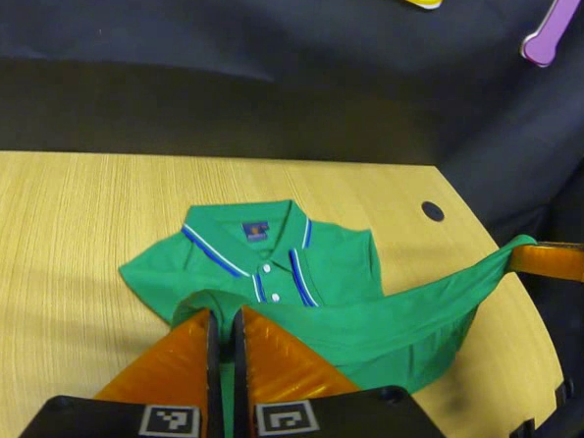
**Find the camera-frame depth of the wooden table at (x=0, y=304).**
Approximately 22.0 centimeters.

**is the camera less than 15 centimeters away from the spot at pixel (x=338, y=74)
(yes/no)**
no

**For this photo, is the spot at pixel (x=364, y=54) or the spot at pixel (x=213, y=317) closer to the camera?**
The nearer one is the spot at pixel (x=213, y=317).

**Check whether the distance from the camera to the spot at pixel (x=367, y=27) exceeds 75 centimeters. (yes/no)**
no

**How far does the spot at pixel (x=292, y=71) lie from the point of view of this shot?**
The depth is 33.1 centimeters.

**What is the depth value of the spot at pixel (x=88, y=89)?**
I'd estimate 26.3 centimeters.

